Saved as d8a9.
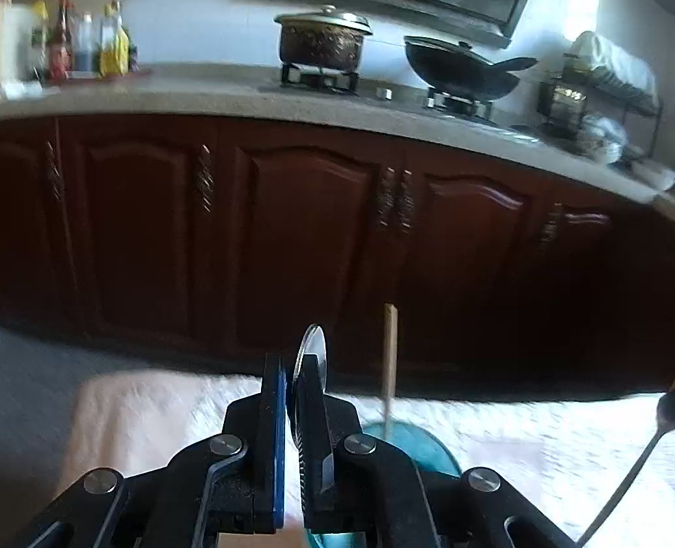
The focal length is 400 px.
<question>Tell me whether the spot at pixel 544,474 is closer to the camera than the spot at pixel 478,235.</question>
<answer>Yep</answer>
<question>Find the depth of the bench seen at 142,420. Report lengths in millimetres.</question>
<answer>328</answer>
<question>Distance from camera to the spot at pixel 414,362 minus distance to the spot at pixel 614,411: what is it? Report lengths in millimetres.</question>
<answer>690</answer>
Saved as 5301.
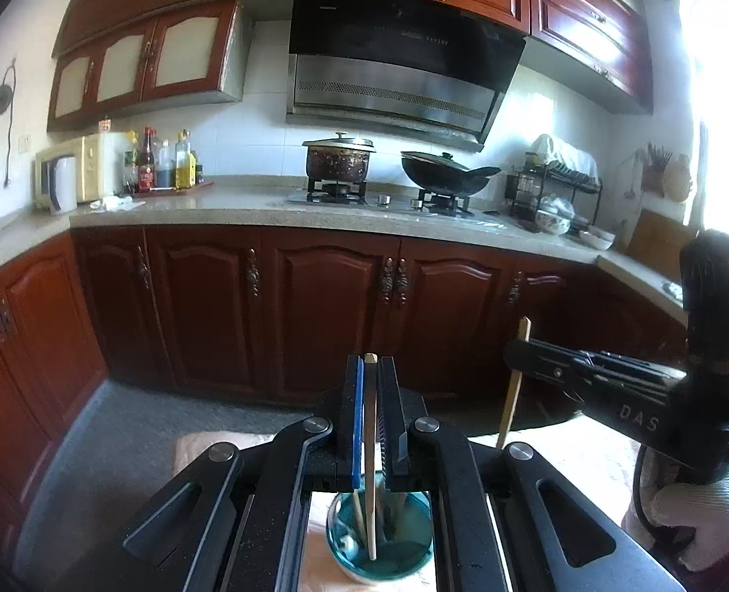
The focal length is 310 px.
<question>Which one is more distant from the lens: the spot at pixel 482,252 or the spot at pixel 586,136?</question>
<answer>spot at pixel 586,136</answer>
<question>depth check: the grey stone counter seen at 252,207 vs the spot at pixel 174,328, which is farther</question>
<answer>spot at pixel 174,328</answer>
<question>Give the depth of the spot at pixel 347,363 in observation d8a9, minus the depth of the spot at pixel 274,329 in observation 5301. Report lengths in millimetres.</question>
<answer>170</answer>
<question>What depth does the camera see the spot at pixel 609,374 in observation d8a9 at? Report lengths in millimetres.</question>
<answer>1024</answer>
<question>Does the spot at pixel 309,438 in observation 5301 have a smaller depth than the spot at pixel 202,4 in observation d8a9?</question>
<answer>Yep</answer>
